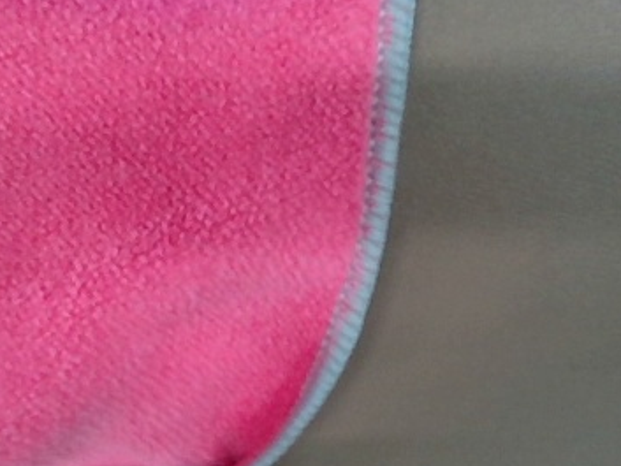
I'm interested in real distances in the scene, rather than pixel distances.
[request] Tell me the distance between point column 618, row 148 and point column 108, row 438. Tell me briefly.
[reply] It's about 4.7 inches.
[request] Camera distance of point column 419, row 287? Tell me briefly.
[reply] Looks like 5.7 inches.
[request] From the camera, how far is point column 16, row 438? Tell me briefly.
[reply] That's 5.2 inches.
